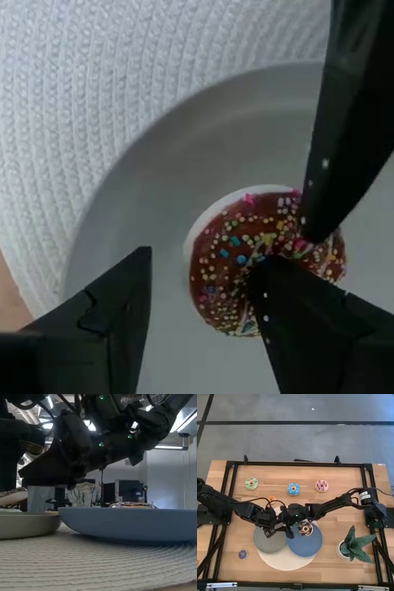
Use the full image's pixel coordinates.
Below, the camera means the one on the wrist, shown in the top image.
Distance of the donut at pixel (258,257) from the gripper fingertips? A rough figure will do. Don't use digits.

one inch

Tell me if the tool tip is pointed at the grey plate at pixel (131,188) with no more than 1.6 inches of miss.

yep

